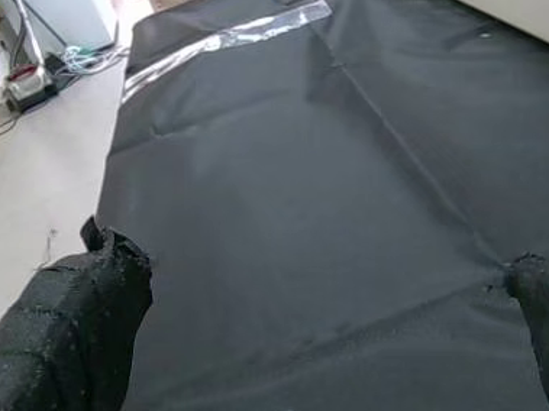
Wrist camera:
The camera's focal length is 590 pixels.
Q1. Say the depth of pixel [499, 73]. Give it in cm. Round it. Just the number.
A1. 28

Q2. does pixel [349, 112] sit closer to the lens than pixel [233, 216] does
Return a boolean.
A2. false

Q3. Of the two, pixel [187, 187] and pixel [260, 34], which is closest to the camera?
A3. pixel [187, 187]

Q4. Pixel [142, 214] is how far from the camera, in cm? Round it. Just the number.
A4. 28

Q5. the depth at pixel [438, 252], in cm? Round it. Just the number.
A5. 19

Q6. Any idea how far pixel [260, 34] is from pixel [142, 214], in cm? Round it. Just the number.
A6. 23

